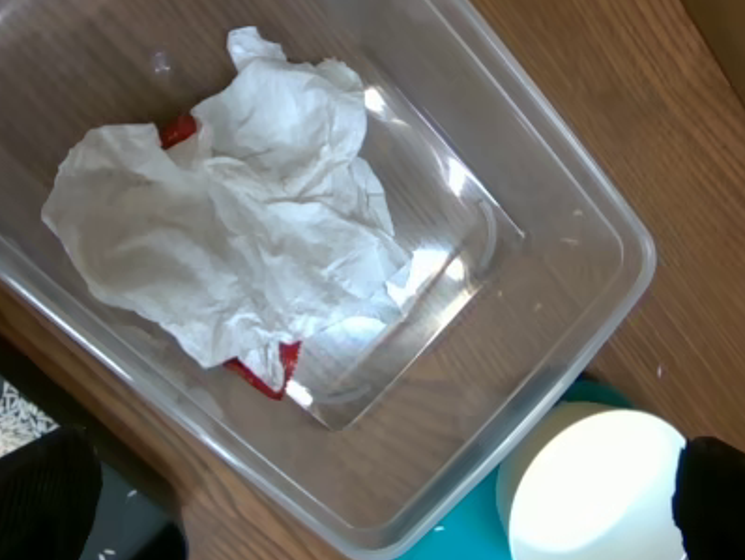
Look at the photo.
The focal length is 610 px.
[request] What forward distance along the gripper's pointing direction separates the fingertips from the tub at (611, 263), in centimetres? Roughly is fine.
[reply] 17
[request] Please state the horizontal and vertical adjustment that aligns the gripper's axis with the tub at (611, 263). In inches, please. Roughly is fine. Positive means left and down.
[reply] [-4, 2]
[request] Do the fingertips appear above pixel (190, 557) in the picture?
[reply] yes
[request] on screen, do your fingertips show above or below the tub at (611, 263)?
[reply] below
